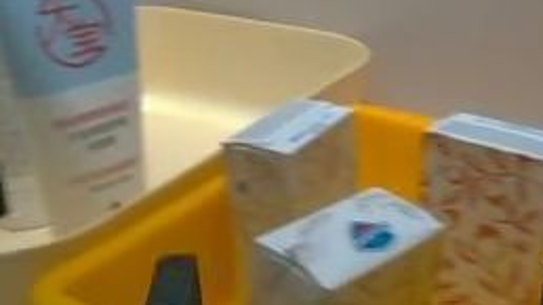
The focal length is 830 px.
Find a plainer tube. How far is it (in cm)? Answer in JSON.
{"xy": [64, 15], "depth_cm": 38.7}
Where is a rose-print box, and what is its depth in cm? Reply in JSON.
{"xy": [495, 177], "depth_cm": 35.5}
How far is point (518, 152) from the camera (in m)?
0.347
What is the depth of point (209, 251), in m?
0.384
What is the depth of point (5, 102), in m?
0.462
